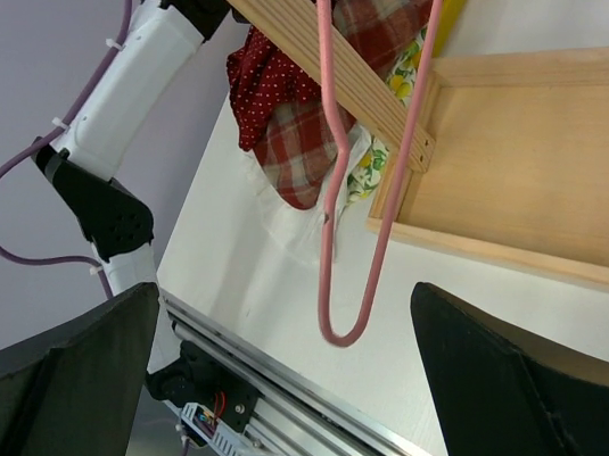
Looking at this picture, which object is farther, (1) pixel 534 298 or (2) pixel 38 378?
(1) pixel 534 298

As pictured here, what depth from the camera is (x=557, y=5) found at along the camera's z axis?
55.7 centimetres

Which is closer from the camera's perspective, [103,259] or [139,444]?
[103,259]

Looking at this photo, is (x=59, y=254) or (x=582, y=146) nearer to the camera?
(x=582, y=146)

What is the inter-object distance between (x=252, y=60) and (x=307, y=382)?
43.9 cm

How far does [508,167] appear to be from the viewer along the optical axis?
0.529 meters

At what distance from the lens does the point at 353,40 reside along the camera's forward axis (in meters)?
0.512

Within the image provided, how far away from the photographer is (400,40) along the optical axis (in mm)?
532

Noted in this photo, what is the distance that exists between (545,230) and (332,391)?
32.4 centimetres

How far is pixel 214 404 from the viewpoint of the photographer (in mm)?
681

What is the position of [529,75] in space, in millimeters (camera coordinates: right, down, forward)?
(261, -176, 523)

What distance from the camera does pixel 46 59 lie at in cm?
70.6

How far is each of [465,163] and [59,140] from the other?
1.520ft

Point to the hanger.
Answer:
[338,342]

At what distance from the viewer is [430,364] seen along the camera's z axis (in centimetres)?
13.3

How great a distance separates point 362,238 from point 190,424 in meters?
0.421

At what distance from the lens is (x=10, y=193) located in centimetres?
71.3

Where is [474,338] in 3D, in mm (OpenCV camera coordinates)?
(39, 25, 102)
